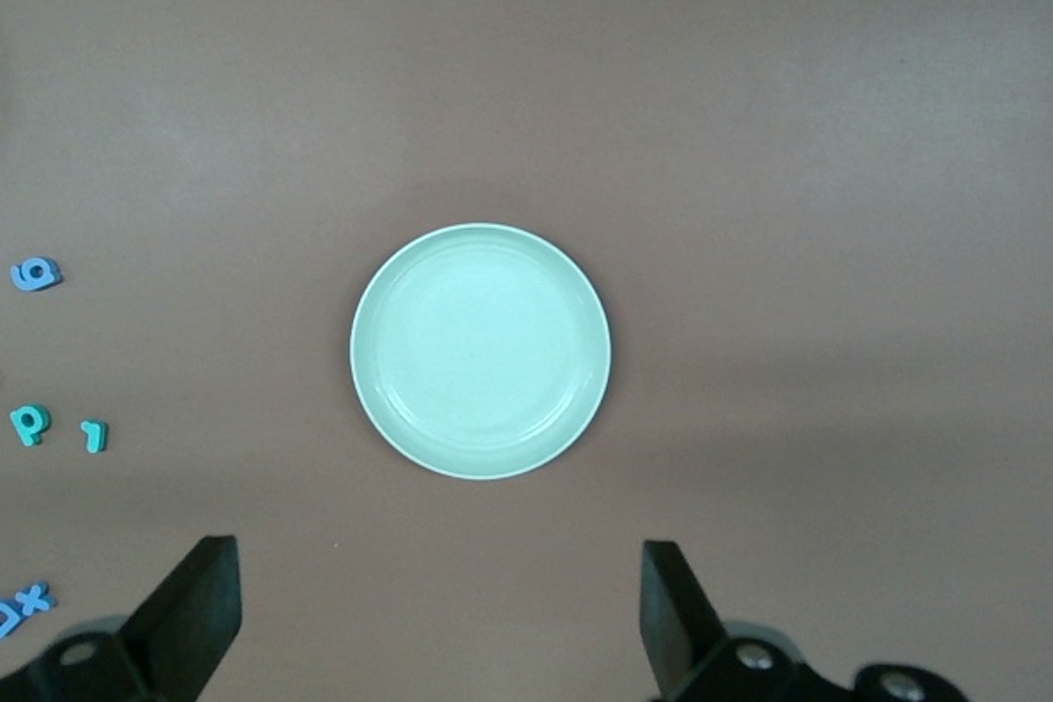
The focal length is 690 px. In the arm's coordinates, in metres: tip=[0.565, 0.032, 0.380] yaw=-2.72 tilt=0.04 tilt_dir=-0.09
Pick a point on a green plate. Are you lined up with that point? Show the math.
Green plate: at (481, 352)
Where the gripper would land: (492, 337)
Gap right in the picture ~ -0.009 m
Gap up in the picture ~ -0.012 m
Picture right, in the arm's axes = (cos(yaw), sin(yaw)) = (cos(-2.72), sin(-2.72)) = (-0.912, -0.409)
Picture up, in the arm's axes = (-sin(yaw), cos(yaw)) = (0.409, -0.912)
Move = gap right * picture right + gap up * picture up = -0.009 * (-0.912, -0.409) + (-0.012) * (0.409, -0.912) = (0.003, 0.015) m
Target = tip + move = (0.565, 0.032) + (0.003, 0.015) = (0.568, 0.047) m
Distance to move = sqrt(0.003**2 + 0.015**2) = 0.015 m
Lined up (within 0.02 m)? 0.015 < 0.02, so yes
